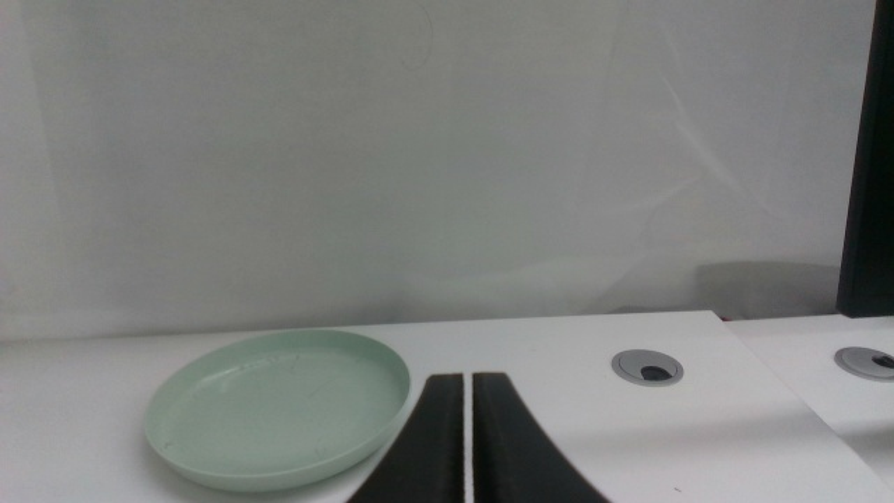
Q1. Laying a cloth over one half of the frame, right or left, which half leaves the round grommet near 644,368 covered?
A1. right

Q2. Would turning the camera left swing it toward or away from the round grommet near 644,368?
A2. away from

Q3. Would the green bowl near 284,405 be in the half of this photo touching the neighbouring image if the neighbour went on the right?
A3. no

